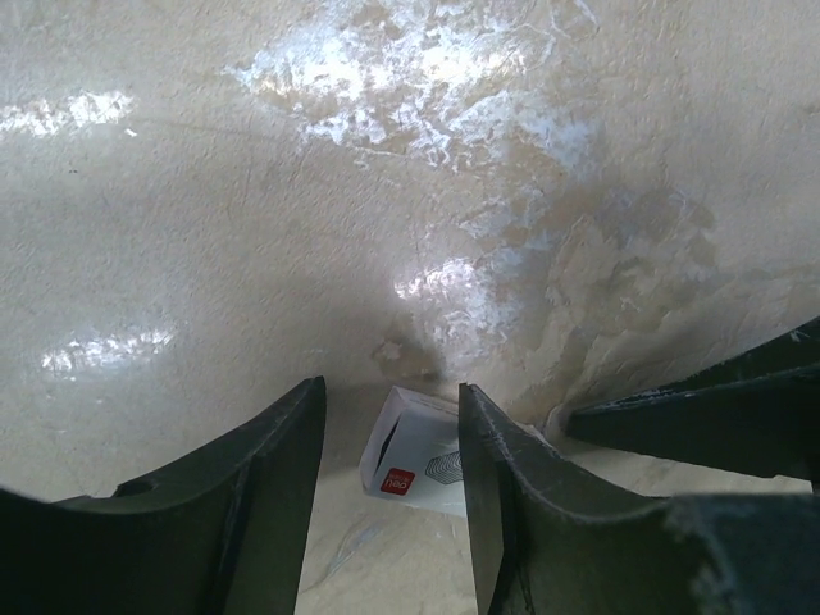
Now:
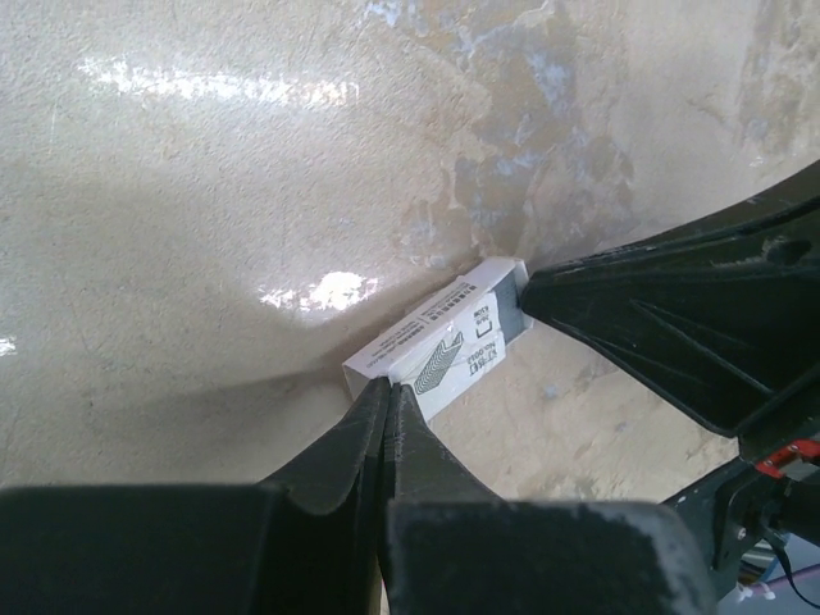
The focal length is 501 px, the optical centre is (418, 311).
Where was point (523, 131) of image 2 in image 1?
[533, 210]
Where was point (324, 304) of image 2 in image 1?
hidden
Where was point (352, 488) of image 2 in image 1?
on the gripper
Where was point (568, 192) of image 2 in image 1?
[610, 265]
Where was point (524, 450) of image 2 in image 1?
hidden
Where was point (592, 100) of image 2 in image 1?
[636, 149]
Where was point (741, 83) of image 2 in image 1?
out of view
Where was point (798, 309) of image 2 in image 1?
out of view
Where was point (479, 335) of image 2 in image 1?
hidden
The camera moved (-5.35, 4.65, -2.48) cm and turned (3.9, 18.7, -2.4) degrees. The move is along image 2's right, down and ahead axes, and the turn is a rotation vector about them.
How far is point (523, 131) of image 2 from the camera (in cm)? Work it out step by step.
Match in image 1: (533, 210)
Lens distortion: small
Without the rotation = (533, 210) rotated by (-3.9, -18.7, 2.4) degrees = (370, 248)
Parallax in x = 370 − 523 = -153 px
Pixels from centre = 370 − 418 = -48 px
Depth = (focal length × move right − pixels from centre × move ahead) / parallax = (501 × (-5.35) − (-48) × (-2.48)) / (-153) = (-2680.35 − 119.04) / (-153) = -2799.39 / (-153) = 18.3 cm
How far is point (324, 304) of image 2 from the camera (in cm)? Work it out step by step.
Match in image 1: hidden, so can't triangulate
Depth ≈ 15.7 cm
